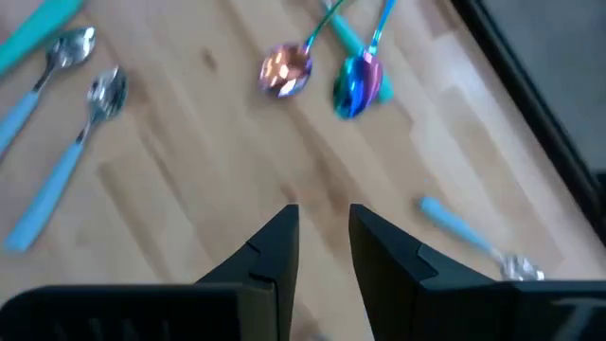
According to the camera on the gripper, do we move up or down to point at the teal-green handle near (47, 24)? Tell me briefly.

Up, in its own frame.

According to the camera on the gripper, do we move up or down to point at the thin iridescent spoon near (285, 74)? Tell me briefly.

Up, in its own frame.

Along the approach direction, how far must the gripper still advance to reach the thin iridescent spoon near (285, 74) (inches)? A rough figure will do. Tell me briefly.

The thin iridescent spoon near (285, 74) is 8 inches ahead.

